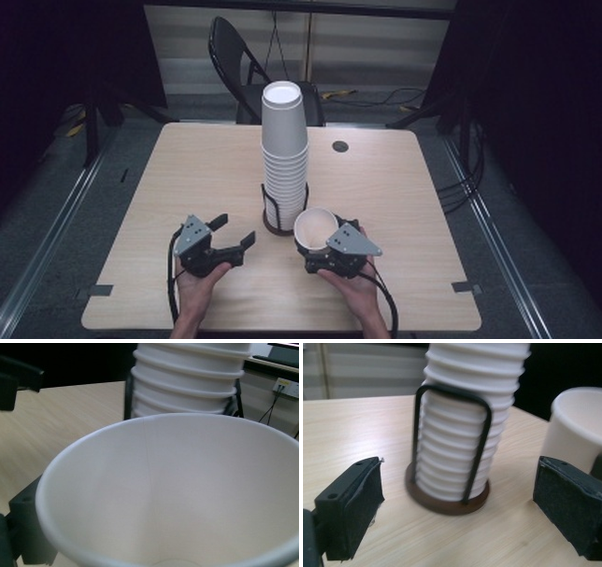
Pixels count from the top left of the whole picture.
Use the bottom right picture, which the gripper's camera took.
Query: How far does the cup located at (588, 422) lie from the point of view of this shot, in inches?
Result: 8.1
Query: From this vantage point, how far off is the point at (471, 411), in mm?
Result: 169
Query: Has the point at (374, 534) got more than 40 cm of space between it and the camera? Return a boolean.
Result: False
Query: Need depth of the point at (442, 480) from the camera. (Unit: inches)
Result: 8.1
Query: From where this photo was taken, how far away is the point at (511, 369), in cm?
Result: 16.2
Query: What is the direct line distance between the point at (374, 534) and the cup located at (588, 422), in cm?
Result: 23.0
